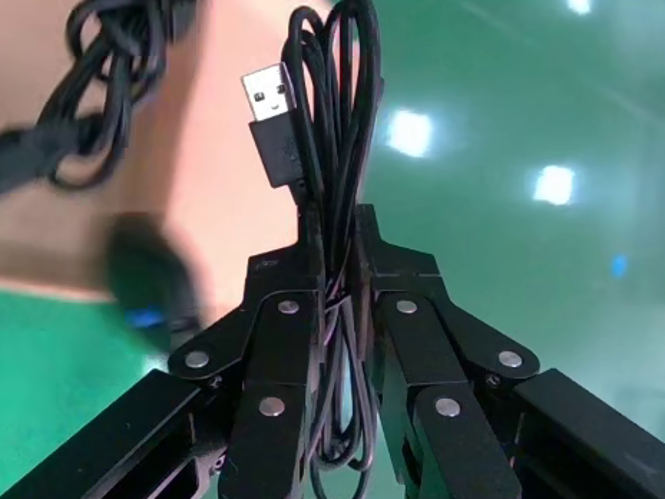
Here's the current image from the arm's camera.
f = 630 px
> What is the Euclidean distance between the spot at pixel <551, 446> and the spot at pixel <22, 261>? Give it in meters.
Just about 0.397 meters.
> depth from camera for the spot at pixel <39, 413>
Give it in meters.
Somewhere near 0.422 meters.
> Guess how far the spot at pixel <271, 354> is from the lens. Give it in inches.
The depth is 4.0 inches.
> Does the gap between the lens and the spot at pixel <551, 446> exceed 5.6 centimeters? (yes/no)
yes
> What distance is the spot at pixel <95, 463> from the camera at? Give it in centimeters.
The depth is 8.0 centimeters.
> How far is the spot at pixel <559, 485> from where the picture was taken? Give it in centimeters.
The depth is 9.3 centimeters.
